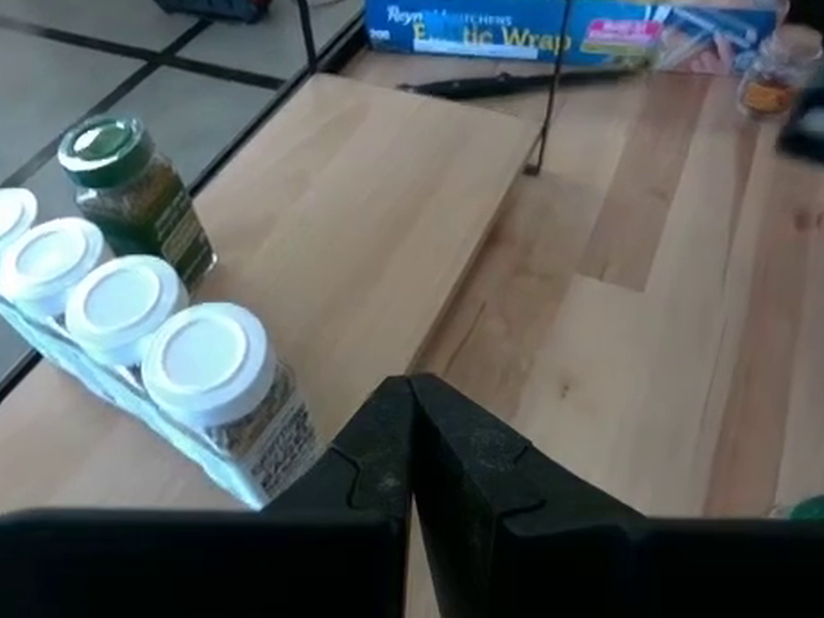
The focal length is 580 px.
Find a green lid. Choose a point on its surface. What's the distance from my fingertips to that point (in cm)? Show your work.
Where the fingertips would meet: at (403, 401), depth ≈ 11.0 cm
Green lid: at (104, 145), depth ≈ 28.2 cm
Ahead = object depth − fingertip depth = 28.2 − 11.0 = 17.2 cm
Right of the fingertips ≈ -13.0 cm
Down from the fingertips ≈ -9.4 cm
Distance = √(ahead² + right² + down²) = √(17.2² + (-13.0)² + (-9.4)²) = 23.5 cm
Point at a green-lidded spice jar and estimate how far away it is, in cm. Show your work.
Pixel: (133, 197)
Opposite edges: (81, 125), (195, 285)
Size in the image = √((195 − 81)² + (285 − 125)²) = 196 px
True size ≈ 10.8 cm
Depth = focal length × true size ÷ size in the image = 580 × 10.8 ÷ 196 = 32.0 cm
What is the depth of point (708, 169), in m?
0.431
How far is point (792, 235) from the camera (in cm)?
38.4
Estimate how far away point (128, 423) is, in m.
0.311
